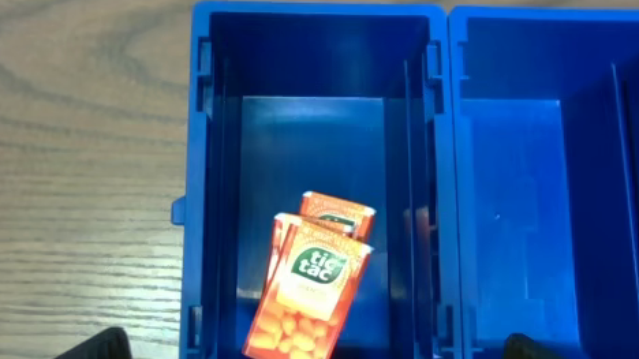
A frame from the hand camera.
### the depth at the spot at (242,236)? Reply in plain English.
The picture puts the spot at (242,236) at a depth of 0.233 m.

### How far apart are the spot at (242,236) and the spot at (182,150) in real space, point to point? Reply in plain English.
The straight-line distance between the spot at (242,236) and the spot at (182,150) is 0.058 m.

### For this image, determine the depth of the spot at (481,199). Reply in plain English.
Measured from the camera, the spot at (481,199) is 0.244 m away.

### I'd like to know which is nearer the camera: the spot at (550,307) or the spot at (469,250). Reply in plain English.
When the spot at (550,307) and the spot at (469,250) are compared by distance to the camera, the closer is the spot at (469,250).

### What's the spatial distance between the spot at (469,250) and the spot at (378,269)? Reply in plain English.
Measured in 3D, the distance from the spot at (469,250) to the spot at (378,269) is 0.083 m.

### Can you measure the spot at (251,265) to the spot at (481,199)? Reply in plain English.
Measured in 3D, the distance from the spot at (251,265) to the spot at (481,199) is 0.129 m.

